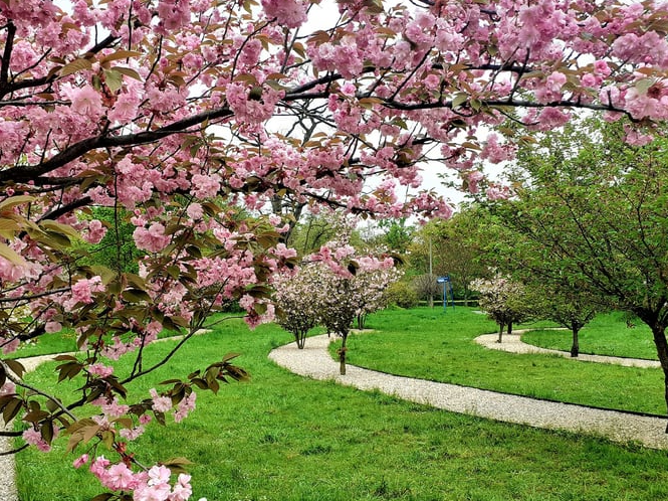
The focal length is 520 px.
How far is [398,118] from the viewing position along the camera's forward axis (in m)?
2.56

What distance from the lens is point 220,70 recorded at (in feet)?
8.51

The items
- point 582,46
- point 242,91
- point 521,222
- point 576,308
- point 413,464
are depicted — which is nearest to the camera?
point 242,91

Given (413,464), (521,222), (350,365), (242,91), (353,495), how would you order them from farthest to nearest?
(350,365)
(521,222)
(413,464)
(353,495)
(242,91)

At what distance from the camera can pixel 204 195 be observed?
2.70 m

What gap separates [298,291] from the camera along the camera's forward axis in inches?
537

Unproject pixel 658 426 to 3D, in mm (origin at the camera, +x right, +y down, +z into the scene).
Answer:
(4238, 2292, 6892)

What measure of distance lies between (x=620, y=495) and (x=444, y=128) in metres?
4.00

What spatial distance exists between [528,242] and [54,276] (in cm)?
538

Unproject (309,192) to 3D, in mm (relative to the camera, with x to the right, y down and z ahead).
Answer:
(-153, -362, 3264)

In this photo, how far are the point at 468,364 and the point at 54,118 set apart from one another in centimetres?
1126

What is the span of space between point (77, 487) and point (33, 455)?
4.78ft

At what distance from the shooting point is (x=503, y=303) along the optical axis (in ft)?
51.1

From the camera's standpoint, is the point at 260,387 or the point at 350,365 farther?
the point at 350,365

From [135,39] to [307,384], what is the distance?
325 inches

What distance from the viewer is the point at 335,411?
7.76 m

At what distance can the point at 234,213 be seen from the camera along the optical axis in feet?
11.3

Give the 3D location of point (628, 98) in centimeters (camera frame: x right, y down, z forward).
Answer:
(103, -54, 186)

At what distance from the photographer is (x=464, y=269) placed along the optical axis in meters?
30.6

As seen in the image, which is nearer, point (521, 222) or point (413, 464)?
point (413, 464)

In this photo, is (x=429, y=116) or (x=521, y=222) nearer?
(x=429, y=116)

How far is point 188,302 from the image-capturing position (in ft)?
9.05

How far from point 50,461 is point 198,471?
172cm
